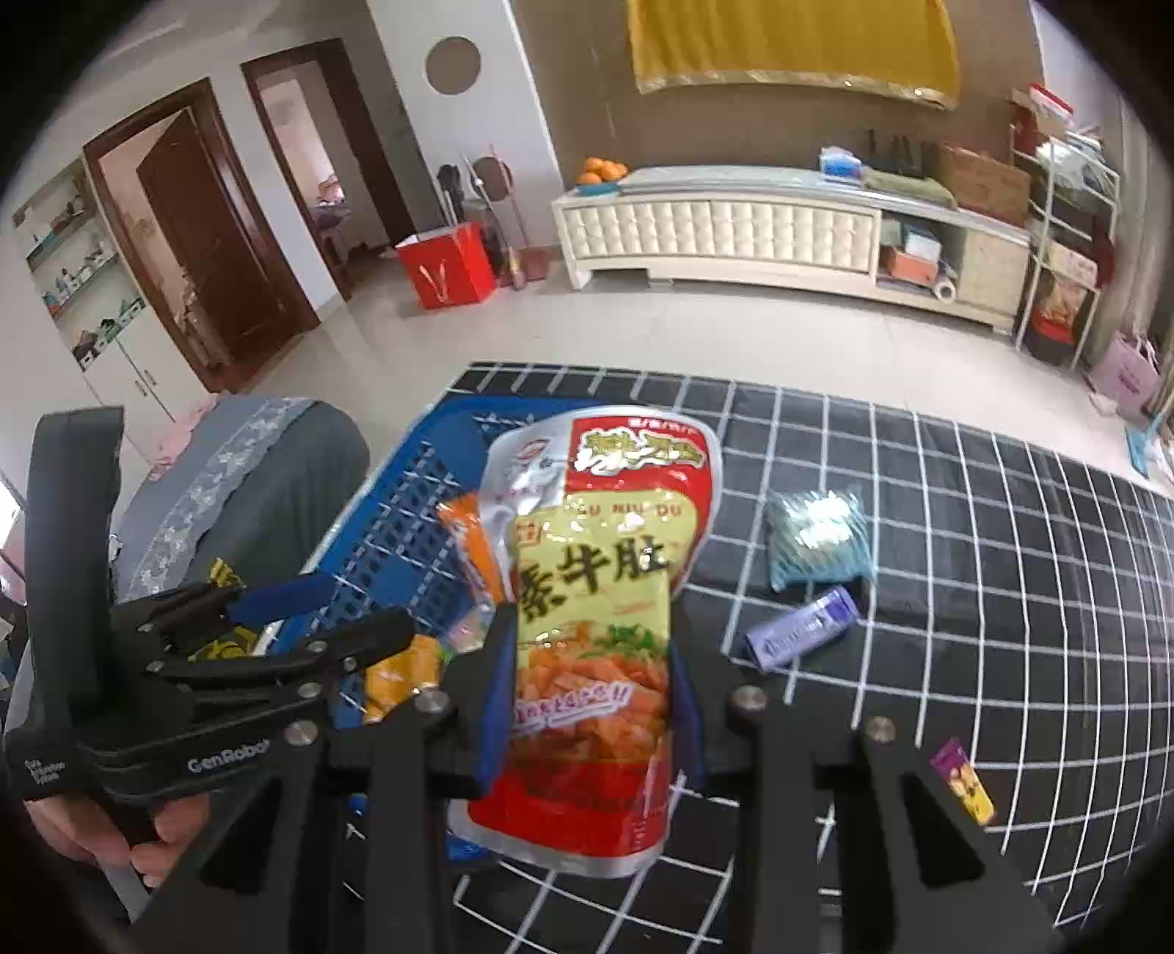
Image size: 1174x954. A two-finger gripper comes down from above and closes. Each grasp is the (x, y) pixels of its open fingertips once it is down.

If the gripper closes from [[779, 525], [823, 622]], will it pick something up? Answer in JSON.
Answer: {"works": false, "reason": "finger_hits_object"}

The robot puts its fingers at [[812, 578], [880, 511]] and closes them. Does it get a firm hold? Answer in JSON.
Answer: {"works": false, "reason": "slips"}

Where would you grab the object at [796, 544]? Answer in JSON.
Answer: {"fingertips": [[764, 549], [875, 559]]}

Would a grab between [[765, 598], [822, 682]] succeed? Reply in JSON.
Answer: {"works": true}

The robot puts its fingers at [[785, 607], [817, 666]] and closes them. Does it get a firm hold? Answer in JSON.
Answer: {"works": true}

